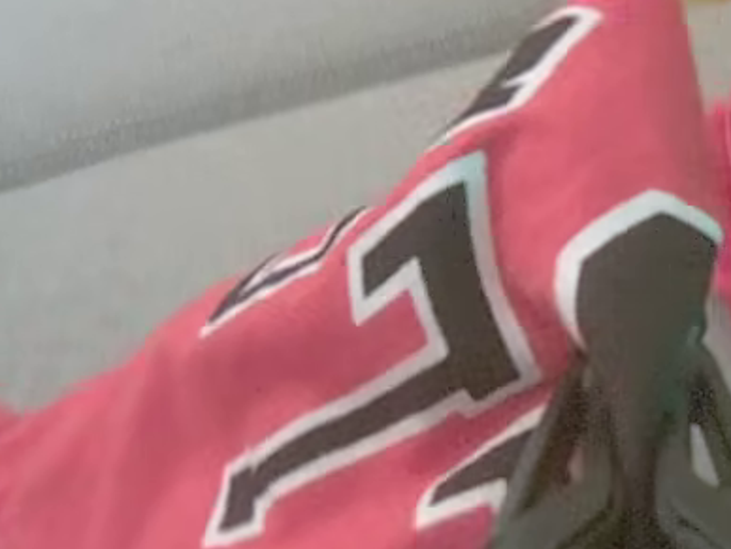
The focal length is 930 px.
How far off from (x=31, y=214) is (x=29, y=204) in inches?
0.52

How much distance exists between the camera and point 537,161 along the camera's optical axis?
99 millimetres

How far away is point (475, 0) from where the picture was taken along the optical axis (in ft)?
2.007

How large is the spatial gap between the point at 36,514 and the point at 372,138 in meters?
0.233

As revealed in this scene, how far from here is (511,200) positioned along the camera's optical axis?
10.0 centimetres

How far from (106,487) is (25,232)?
253 millimetres

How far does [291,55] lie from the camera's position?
617mm

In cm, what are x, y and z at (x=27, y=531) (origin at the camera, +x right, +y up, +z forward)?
(-5.7, -4.5, 18.3)

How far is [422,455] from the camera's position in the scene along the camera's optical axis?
116mm

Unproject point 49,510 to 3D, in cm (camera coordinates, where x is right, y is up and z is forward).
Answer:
(-5.3, -4.1, 18.0)

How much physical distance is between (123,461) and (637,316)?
100 mm

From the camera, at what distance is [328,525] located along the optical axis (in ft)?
0.398

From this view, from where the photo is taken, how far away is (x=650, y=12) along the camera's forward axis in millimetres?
106

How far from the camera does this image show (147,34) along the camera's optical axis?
2.196 feet

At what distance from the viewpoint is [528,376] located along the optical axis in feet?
0.347

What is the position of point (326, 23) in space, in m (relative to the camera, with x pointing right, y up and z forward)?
(-0.022, 0.160, 0.627)
